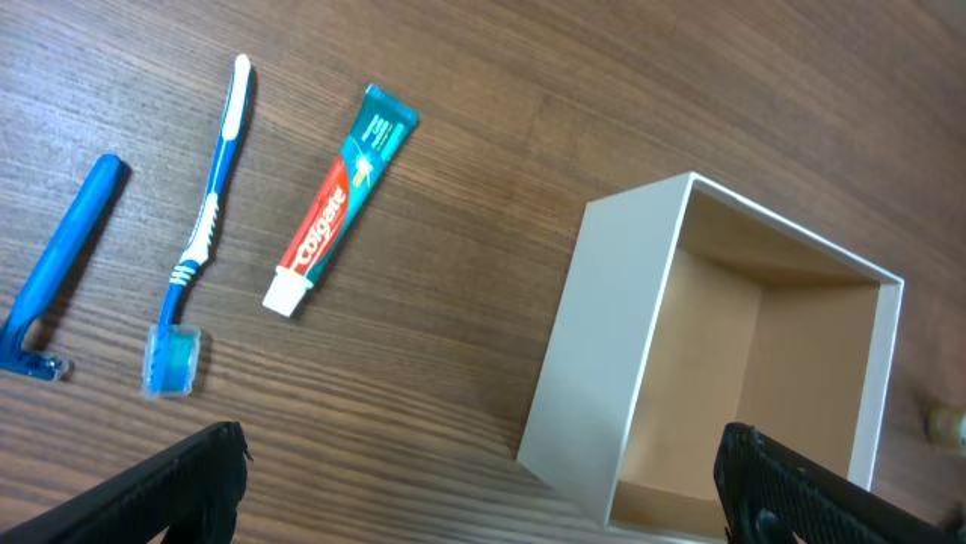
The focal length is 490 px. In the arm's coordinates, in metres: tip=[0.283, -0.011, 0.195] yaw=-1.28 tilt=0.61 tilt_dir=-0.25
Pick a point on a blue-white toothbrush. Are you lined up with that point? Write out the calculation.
Blue-white toothbrush: at (172, 348)
Going straight down, the gripper lands at: (361, 349)
Offset right in the picture ≈ -0.096 m
Offset up in the picture ≈ 0.004 m
Picture right, in the arm's axes = (cos(yaw), sin(yaw)) = (cos(-1.28), sin(-1.28)) = (0.287, -0.958)
Picture up, in the arm's axes = (-sin(yaw), cos(yaw)) = (0.958, 0.287)
Move = offset right × picture right + offset up × picture up = -0.096 × (0.287, -0.958) + 0.004 × (0.958, 0.287) = (-0.024, 0.093) m
New position = tip + move = (0.283, -0.011) + (-0.024, 0.093) = (0.259, 0.082) m
Length of the move = √((-0.024)² + 0.093²) = 0.096 m
Lined up (within 0.02 m)? 0.096 ≥ 0.02, so no
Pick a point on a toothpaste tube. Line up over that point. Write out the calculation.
Toothpaste tube: at (387, 120)
Going straight down, the gripper lands at: (361, 349)
Offset right in the picture ≈ 0.011 m
Offset up in the picture ≈ 0.138 m
Picture right, in the arm's axes = (cos(yaw), sin(yaw)) = (cos(-1.28), sin(-1.28)) = (0.287, -0.958)
Picture up, in the arm's axes = (-sin(yaw), cos(yaw)) = (0.958, 0.287)
Move = offset right × picture right + offset up × picture up = 0.011 × (0.287, -0.958) + 0.138 × (0.958, 0.287) = (0.135, 0.029) m
New position = tip + move = (0.283, -0.011) + (0.135, 0.029) = (0.418, 0.018) m
Length of the move = √(0.135² + 0.029²) = 0.138 m
Lined up before the move (within 0.02 m)? 0.138 ≥ 0.02, so no
